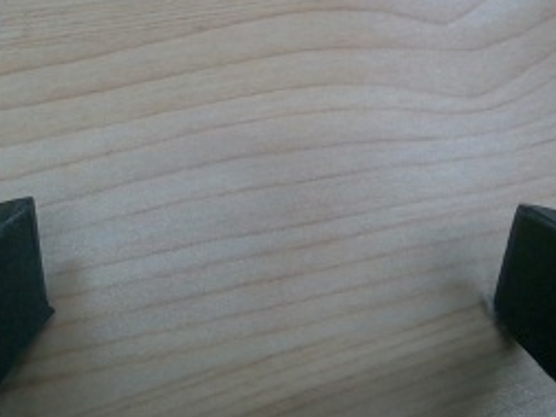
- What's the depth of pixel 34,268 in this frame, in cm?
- That's 7.7cm.
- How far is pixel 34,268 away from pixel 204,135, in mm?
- Somewhere around 50mm.
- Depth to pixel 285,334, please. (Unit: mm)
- 95mm, roughly.
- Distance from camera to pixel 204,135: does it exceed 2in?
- yes
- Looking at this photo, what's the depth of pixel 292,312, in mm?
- About 97mm.
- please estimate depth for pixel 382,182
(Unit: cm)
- Somewhere near 11.2cm.
